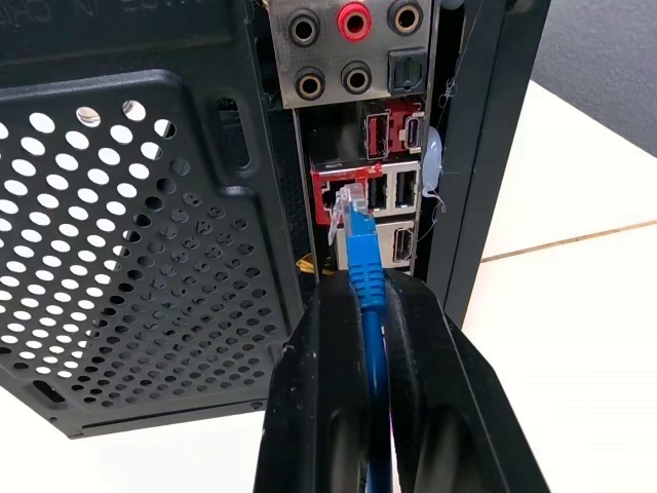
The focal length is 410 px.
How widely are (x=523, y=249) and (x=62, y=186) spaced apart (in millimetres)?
258

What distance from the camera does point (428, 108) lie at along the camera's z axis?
4.42 inches

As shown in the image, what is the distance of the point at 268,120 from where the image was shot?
0.359 ft

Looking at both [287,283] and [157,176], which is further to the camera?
[287,283]

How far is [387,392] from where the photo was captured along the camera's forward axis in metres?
0.074

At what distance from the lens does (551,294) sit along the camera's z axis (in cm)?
24.2

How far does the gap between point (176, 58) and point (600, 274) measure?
26.6 centimetres

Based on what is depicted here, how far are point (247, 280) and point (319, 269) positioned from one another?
2.6 centimetres

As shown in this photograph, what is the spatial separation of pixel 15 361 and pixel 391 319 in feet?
0.510

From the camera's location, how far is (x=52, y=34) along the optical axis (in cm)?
8.6

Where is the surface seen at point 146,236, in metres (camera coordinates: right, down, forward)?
(-0.055, -0.003, 0.124)

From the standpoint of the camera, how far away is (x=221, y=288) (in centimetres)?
14.4

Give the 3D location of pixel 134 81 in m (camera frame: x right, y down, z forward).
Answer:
(-0.044, -0.039, 0.093)

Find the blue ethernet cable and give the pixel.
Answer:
(362, 268)

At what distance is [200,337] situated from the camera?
16.1 centimetres

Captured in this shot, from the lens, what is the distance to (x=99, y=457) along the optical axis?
19.4cm

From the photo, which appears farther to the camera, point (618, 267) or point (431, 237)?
point (618, 267)

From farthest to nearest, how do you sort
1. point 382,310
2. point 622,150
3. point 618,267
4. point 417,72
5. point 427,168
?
point 622,150 → point 618,267 → point 427,168 → point 417,72 → point 382,310

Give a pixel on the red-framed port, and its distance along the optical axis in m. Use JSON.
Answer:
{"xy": [331, 188], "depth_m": 0.128}
